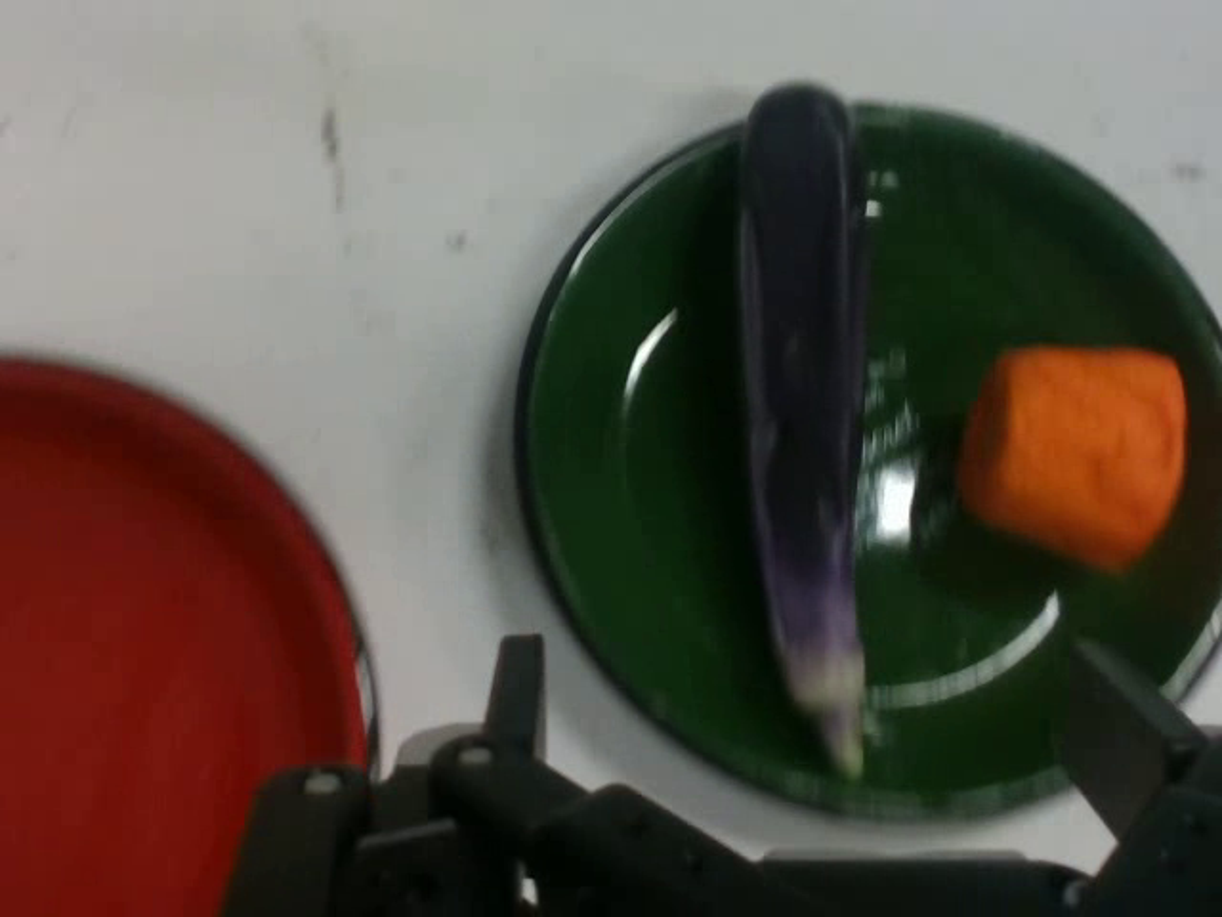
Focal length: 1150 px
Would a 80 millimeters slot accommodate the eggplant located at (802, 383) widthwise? Yes
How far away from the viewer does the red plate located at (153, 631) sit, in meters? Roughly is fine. 0.35 meters
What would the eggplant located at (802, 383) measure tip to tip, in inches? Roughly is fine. 7 inches
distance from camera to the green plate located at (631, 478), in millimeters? 367 millimeters
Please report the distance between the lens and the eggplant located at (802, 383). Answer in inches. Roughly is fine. 13 inches
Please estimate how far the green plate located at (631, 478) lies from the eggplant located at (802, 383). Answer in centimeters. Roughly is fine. 7 centimeters
